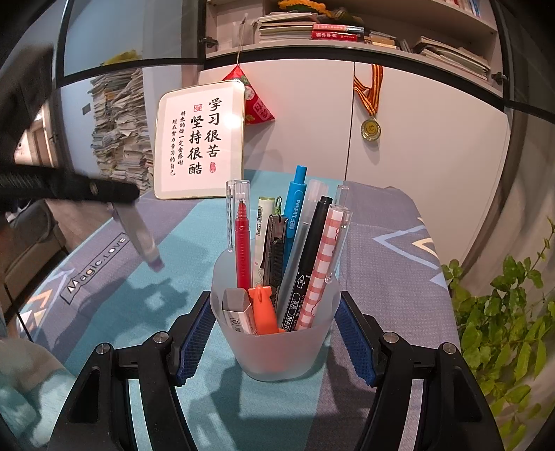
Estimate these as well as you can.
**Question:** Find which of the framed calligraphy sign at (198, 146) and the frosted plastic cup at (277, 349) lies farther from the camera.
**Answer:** The framed calligraphy sign

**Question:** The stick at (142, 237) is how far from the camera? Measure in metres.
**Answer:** 0.142 m

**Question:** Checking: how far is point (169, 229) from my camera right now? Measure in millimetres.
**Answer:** 313 mm

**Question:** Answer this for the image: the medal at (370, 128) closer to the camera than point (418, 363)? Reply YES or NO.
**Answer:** NO

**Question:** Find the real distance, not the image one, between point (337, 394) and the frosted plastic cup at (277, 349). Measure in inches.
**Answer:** 3.3 in

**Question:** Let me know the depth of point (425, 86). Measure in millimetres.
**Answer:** 390 mm

